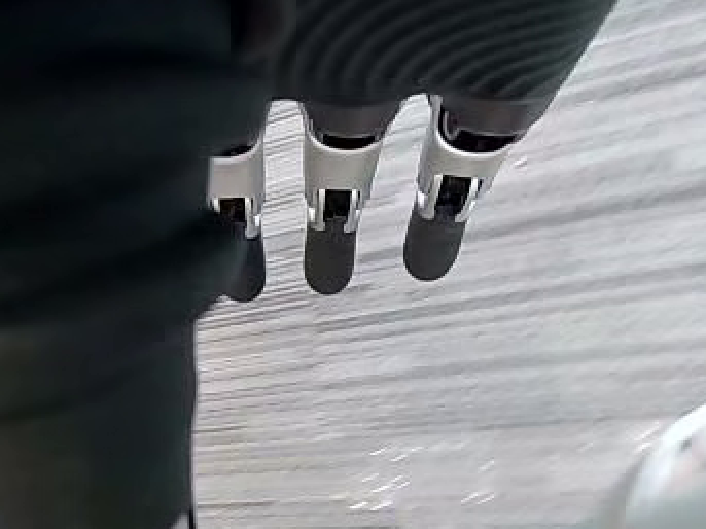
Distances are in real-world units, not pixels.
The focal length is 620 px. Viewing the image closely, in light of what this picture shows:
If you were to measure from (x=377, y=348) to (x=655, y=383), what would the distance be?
0.773 ft

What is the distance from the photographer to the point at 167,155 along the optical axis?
57 mm

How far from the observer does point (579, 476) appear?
0.53m

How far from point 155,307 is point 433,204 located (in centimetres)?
11.4

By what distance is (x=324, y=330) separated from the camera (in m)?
0.64

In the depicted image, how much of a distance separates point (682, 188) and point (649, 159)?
1.48 inches

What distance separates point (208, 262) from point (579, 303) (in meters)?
0.55

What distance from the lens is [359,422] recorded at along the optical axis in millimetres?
596

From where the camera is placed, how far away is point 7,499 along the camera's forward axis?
5.3cm

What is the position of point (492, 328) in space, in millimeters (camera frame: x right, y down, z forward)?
(127, 61, 587)

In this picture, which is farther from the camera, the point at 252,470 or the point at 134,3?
the point at 252,470

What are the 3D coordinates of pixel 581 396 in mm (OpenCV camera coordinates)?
(193, 114, 548)

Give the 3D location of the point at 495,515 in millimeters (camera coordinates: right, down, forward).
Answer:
(123, 218, 537)

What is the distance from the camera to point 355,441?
1.941ft

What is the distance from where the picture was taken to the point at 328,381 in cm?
61.8

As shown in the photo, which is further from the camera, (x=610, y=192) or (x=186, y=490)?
(x=610, y=192)

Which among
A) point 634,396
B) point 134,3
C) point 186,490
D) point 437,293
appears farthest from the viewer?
point 437,293

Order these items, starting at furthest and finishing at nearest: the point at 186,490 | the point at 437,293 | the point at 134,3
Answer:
the point at 437,293 > the point at 186,490 > the point at 134,3

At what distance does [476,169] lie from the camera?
14.8 cm

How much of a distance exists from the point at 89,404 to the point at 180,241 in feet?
0.06

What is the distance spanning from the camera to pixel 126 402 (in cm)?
6.0

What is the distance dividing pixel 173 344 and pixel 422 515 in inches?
21.34

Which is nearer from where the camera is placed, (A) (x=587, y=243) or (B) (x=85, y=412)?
(B) (x=85, y=412)
